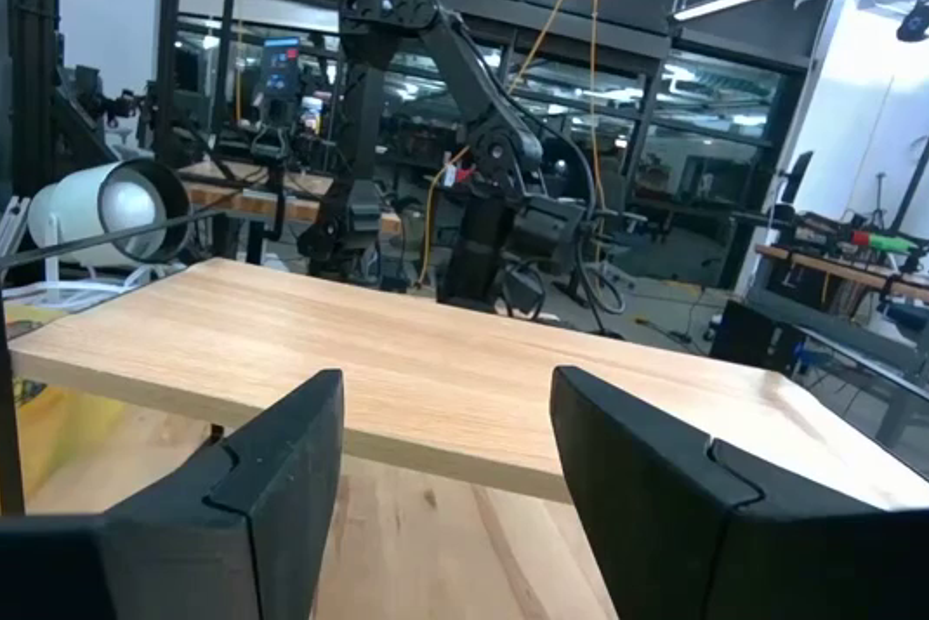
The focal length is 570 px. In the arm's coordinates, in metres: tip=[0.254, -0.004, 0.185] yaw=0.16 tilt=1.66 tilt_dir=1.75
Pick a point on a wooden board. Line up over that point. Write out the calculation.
Wooden board: pixel (428, 370)
Where the gripper would land: below the image
Gap right in the image ≈ 0.008 m
Gap up in the image ≈ 0.167 m
Image right, in the arm's axes = (cos(yaw), sin(yaw)) = (cos(0.16), sin(0.16)) = (0.987, 0.159)
Image up, in the arm's axes = (-sin(yaw), cos(yaw)) = (-0.159, 0.987)
Move = gap right × image right + gap up × image up = 0.008 × (0.987, 0.159) + 0.167 × (-0.159, 0.987) = (-0.019, 0.166) m
Target = tip + move = (0.254, -0.004) + (-0.019, 0.166) = (0.235, 0.162) m
Length of the move = √((-0.019)² + 0.166²) = 0.167 m
Lined up to begin with (within 0.02 m)? 0.167 ≥ 0.02, so no
